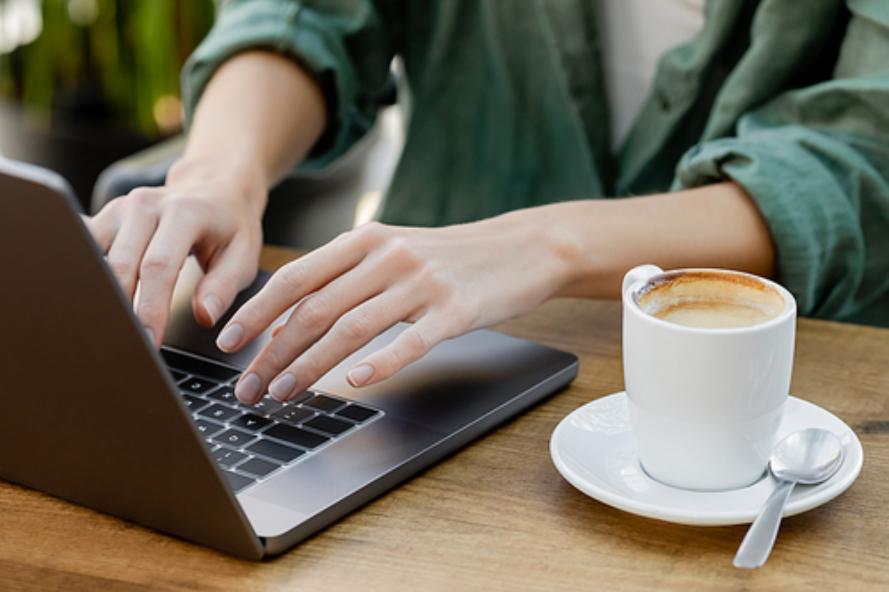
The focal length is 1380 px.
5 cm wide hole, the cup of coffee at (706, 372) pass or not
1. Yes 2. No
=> 2. No
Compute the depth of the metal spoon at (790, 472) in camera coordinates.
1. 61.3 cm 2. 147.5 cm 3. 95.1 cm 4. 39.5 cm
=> 1. 61.3 cm
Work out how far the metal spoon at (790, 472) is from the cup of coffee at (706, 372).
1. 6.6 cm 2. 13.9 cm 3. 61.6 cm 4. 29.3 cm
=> 1. 6.6 cm
